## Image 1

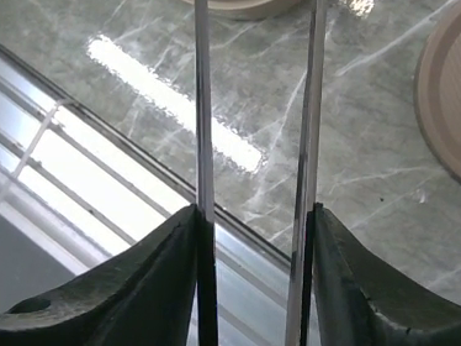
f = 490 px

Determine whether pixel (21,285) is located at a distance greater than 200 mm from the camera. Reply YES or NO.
YES.
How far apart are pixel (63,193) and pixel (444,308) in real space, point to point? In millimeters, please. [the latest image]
291
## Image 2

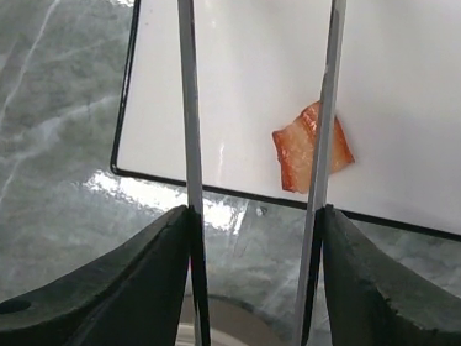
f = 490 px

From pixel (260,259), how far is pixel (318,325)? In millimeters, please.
48
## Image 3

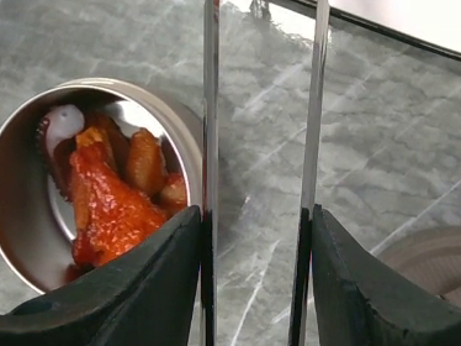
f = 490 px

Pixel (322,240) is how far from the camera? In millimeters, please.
115
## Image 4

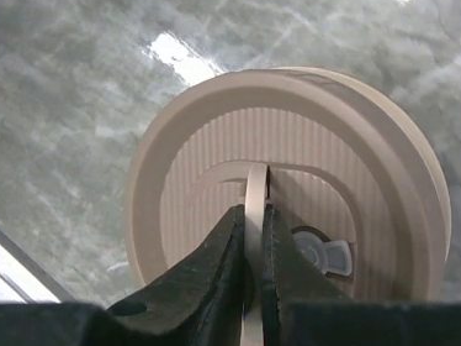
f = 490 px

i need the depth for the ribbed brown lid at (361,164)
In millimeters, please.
153
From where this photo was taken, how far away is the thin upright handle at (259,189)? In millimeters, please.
154
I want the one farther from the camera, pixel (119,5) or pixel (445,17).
pixel (119,5)
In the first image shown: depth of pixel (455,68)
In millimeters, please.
239
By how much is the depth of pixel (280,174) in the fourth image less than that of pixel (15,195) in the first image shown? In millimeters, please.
172
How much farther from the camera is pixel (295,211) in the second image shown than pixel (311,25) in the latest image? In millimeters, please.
38
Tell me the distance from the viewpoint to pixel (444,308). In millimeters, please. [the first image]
71
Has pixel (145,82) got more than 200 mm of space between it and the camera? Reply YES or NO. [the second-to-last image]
YES.
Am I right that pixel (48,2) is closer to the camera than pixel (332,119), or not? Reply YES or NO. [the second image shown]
NO.
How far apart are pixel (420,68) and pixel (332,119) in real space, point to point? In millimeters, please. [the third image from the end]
47
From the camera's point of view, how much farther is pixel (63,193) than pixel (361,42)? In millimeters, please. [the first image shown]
63
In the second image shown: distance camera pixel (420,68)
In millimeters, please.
214
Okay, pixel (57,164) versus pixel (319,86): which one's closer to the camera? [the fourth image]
pixel (319,86)
